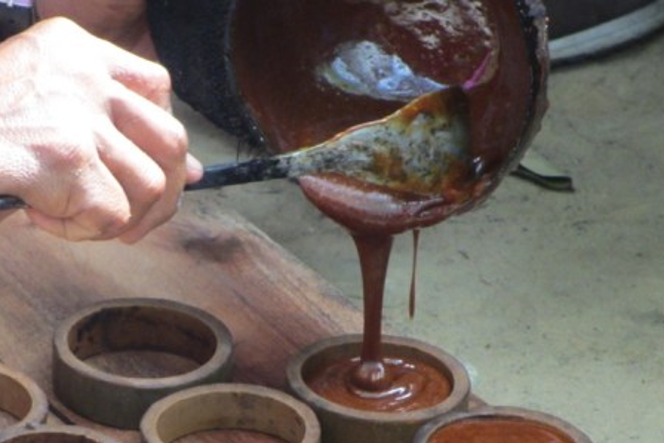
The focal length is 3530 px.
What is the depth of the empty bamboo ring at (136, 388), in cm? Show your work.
Endpoints: (52, 361), (232, 361)
Physical size ≈ 23.3 cm
Size in pixels = 232 - 52 = 180 px
Depth = focal length · physical size / size in pixels = 3530 · 23.3 / 180 = 456.9 cm
